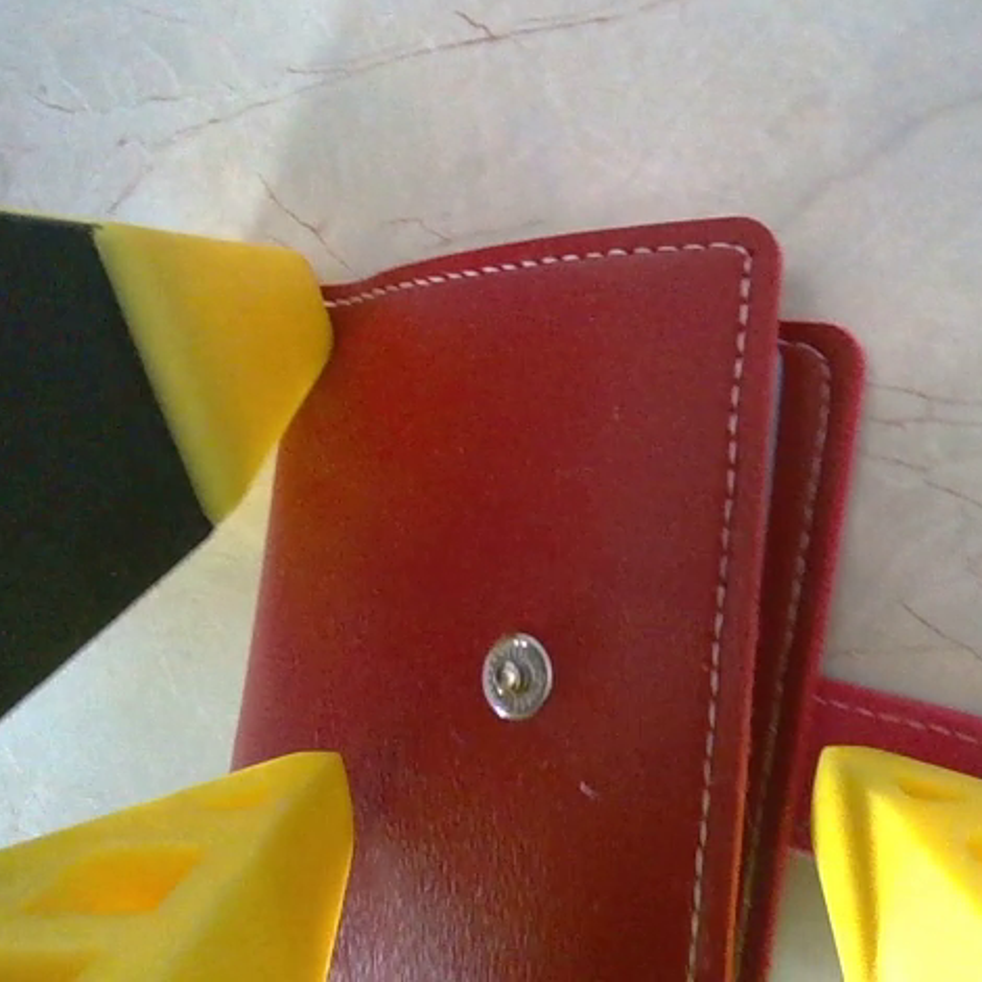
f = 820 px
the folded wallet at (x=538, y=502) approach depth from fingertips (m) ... 0.019
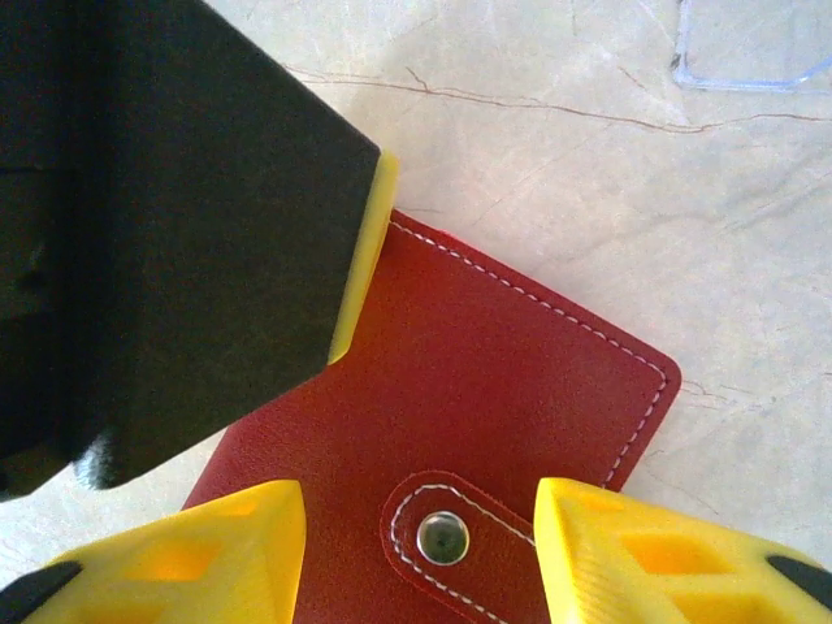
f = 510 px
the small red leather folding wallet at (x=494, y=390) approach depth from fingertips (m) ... 0.019
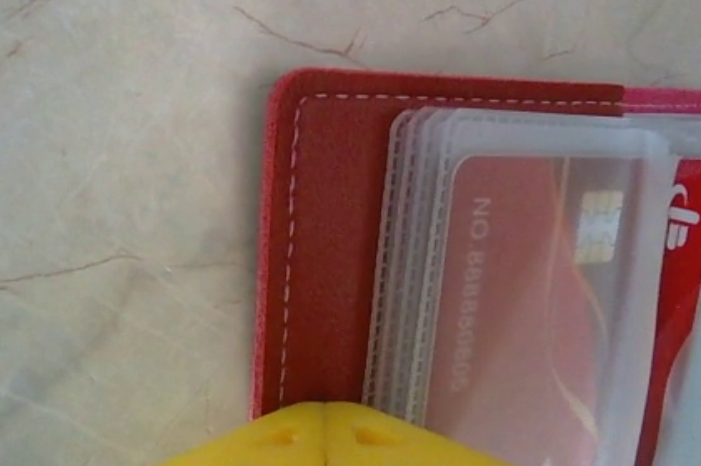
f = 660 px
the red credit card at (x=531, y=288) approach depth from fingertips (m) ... 0.019
